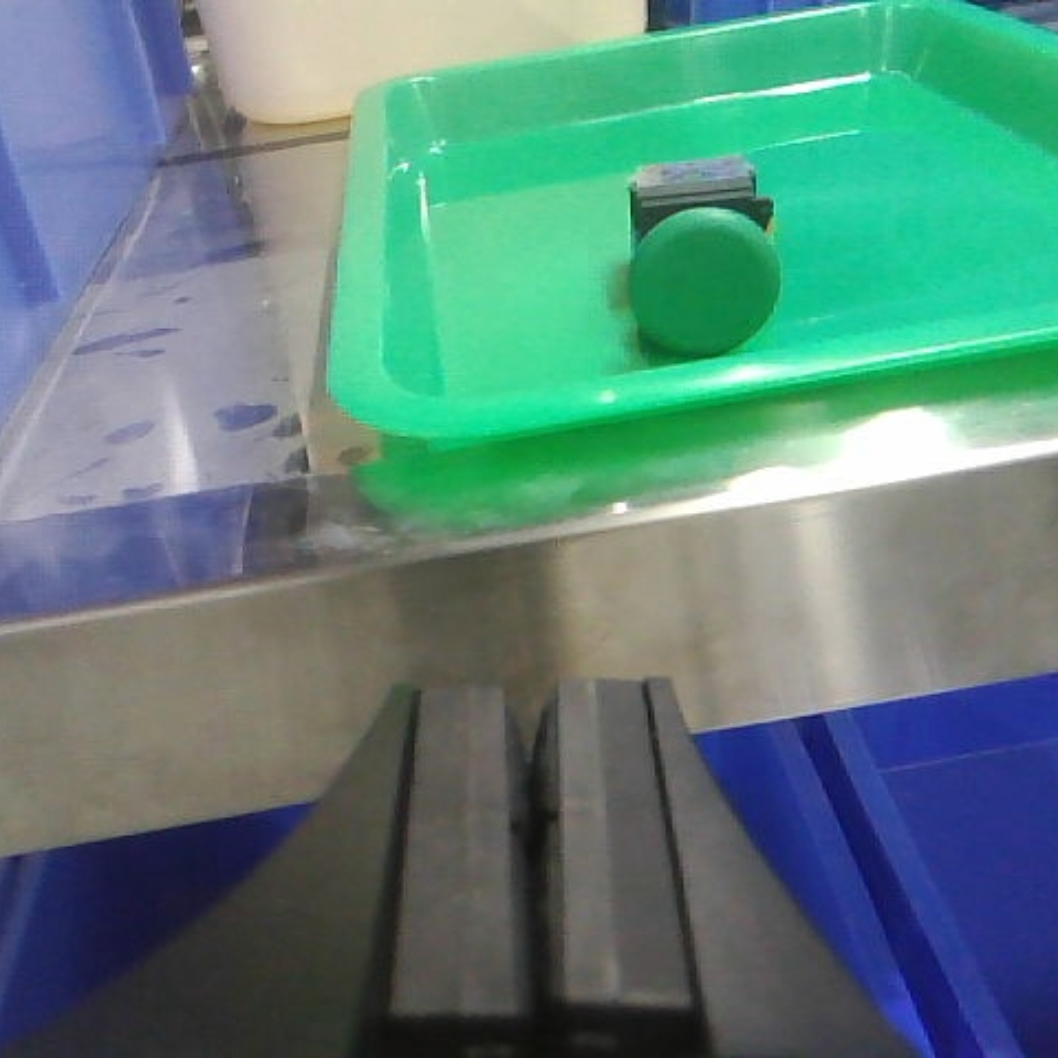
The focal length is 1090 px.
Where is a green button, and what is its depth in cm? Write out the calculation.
Position in the image: (708, 274)
Edge pixels: (631, 282), (779, 282)
Apparent size = 779 − 631 = 148 px
True size ≈ 3.6 cm
Depth = focal length × true size ÷ apparent size = 1090 × 3.6 ÷ 148 = 26.5 cm
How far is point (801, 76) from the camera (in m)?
0.489
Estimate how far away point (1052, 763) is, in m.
0.924
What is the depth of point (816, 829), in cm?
60.5
